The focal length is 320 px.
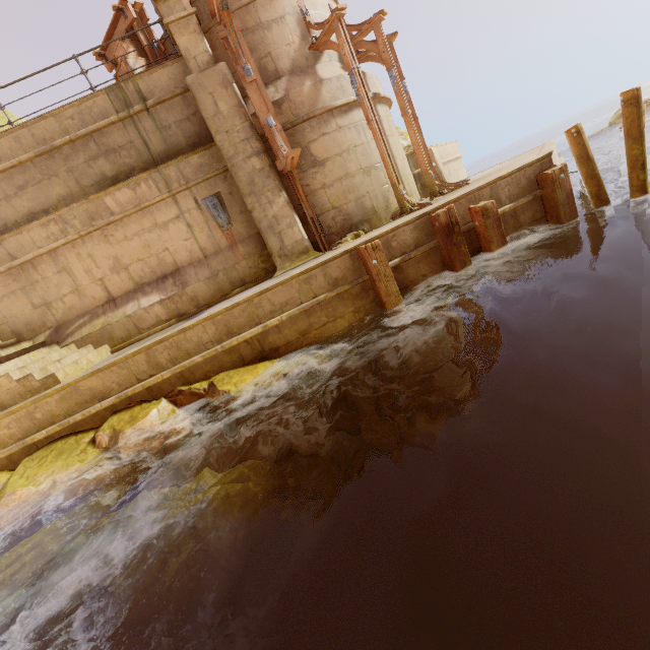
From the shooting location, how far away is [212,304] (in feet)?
29.2

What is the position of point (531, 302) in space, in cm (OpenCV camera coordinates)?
(416, -46, 654)

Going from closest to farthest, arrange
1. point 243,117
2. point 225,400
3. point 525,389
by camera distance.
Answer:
1. point 525,389
2. point 225,400
3. point 243,117

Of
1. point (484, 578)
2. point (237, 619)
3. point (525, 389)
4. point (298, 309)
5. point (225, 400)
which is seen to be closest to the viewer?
point (484, 578)

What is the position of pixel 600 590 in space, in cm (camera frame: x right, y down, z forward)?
(192, 185, 226)

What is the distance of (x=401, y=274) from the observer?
7.19 metres

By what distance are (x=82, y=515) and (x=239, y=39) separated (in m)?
10.3

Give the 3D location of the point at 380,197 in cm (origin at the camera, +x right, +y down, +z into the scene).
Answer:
(160, -368, 938)

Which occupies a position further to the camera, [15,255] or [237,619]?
[15,255]

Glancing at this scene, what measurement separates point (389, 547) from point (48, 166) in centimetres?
1110

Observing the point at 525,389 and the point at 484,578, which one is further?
the point at 525,389

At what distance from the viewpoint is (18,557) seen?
5316 mm

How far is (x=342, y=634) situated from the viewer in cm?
269

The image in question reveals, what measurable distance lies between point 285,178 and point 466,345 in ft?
21.0

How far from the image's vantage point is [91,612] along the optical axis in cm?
347

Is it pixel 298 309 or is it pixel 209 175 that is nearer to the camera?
pixel 298 309

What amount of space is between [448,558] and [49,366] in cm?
830

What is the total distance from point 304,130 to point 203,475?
8443mm

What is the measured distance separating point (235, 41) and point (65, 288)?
24.5ft

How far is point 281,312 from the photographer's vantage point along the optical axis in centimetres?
694

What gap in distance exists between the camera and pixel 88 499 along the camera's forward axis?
6.08 metres

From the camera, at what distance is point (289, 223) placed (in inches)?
343

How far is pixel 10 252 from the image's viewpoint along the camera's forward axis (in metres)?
8.34
